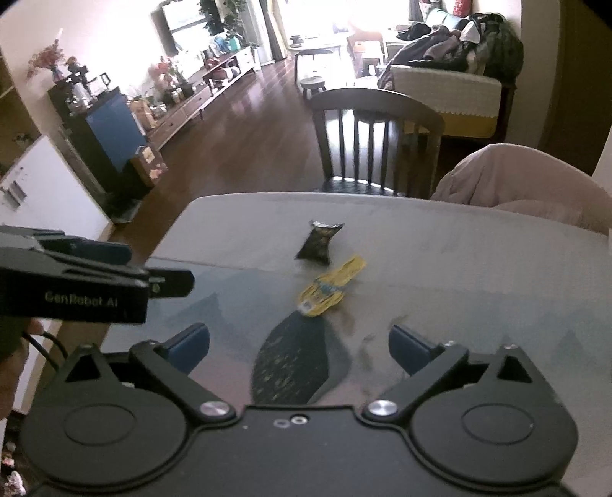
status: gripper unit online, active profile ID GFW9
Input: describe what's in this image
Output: A black gripper points across a pale-covered table holding a yellow item and a small dark packet, with a slatted chair and a living room behind.
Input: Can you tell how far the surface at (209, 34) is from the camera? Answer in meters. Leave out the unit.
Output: 2.84
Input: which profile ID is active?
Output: The active profile ID is GFW9.
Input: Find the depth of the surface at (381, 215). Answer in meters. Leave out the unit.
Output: 0.49
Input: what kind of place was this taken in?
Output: A home living/dining area
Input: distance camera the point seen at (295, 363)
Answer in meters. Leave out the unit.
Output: 0.37
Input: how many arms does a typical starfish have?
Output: Five
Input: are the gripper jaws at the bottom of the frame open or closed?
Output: They're open, with a wide gap between the two pads.
